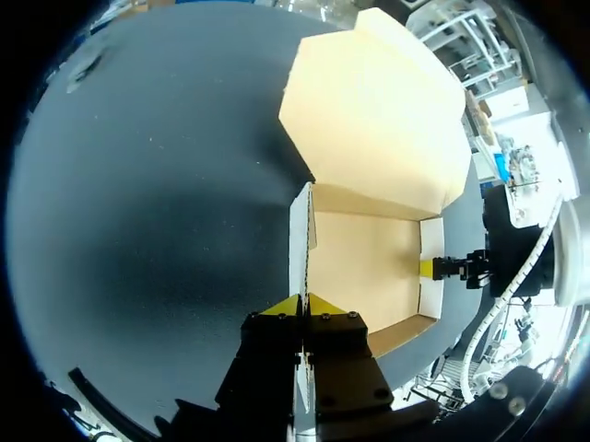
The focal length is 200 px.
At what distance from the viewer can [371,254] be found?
0.658ft

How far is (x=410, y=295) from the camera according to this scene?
22.4cm

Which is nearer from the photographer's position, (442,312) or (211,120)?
(211,120)

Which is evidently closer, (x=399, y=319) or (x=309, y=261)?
(x=309, y=261)

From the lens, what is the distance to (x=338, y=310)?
8.9 centimetres

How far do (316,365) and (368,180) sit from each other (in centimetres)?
13.5

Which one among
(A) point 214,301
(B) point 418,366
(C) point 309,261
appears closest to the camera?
(A) point 214,301

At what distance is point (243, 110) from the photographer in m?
0.155

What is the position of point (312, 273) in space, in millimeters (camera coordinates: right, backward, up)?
(8, -171, -42)

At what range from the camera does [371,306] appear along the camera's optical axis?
19.5 cm

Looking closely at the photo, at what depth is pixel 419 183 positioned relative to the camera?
170 millimetres

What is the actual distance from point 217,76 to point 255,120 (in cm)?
7.6

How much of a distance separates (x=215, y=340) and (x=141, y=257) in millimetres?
91

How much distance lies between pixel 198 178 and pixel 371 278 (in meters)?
0.196

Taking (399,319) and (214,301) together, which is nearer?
(214,301)

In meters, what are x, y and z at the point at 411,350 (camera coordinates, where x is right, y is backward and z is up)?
(0.171, -0.228, -0.195)

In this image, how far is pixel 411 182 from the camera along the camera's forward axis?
166mm

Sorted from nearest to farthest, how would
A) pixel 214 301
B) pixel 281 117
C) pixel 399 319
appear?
pixel 281 117 → pixel 214 301 → pixel 399 319

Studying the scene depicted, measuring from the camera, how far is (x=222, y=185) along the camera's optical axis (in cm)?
14.4

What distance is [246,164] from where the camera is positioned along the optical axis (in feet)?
0.504

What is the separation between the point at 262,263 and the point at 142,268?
0.103 metres

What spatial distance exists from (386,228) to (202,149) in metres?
0.209

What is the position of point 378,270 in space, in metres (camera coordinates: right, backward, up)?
(0.084, -0.203, -0.048)
